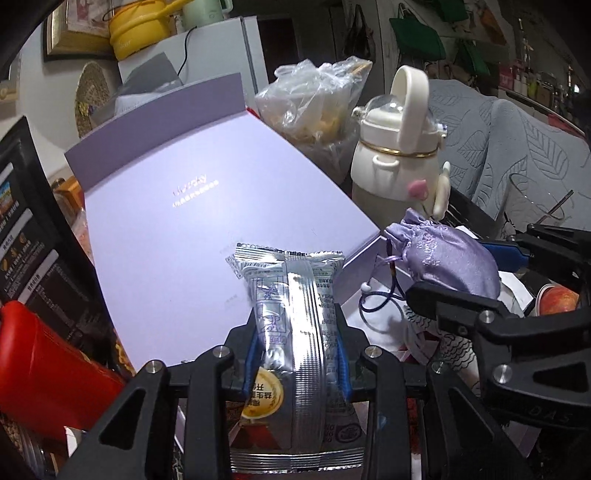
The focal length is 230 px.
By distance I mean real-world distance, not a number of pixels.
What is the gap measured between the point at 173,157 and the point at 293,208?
0.451ft

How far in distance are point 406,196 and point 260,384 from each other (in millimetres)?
187

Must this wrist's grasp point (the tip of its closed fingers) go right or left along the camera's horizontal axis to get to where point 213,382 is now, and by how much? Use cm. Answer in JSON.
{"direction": "left", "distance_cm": 2.6}

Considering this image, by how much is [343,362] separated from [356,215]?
142 millimetres

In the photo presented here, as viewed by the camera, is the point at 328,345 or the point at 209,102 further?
the point at 209,102

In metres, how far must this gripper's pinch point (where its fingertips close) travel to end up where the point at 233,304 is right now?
0.042

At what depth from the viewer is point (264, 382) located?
0.074 m

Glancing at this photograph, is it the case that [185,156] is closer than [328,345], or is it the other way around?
[328,345]

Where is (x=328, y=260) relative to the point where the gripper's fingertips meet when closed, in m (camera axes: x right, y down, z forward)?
(0.017, -0.029, -0.018)

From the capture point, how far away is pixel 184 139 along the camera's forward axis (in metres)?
0.208

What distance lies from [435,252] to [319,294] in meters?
0.062

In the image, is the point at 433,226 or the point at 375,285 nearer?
the point at 433,226

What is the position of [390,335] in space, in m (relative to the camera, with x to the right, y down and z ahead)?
(0.086, 0.075, 0.178)

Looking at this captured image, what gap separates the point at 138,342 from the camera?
4.77 inches

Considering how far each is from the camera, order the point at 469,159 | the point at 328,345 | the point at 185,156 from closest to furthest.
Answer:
the point at 328,345
the point at 185,156
the point at 469,159

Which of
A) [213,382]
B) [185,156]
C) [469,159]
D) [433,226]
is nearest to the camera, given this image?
[213,382]

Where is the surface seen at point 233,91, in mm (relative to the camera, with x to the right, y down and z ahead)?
(-73, -191, 217)

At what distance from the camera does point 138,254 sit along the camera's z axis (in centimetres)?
14.8

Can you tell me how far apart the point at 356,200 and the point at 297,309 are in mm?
177

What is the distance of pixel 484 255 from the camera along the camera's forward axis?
0.087m

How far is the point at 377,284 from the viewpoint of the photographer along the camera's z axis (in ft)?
0.707

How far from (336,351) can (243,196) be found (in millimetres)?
144

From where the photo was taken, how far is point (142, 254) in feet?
0.486

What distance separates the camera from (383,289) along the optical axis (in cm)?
21.1

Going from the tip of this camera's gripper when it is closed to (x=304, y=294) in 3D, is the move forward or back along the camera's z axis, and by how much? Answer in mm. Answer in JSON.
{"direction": "back", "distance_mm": 36}

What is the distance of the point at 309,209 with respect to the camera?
18.7 cm

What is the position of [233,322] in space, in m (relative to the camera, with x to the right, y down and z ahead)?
(-0.040, 0.048, 0.140)
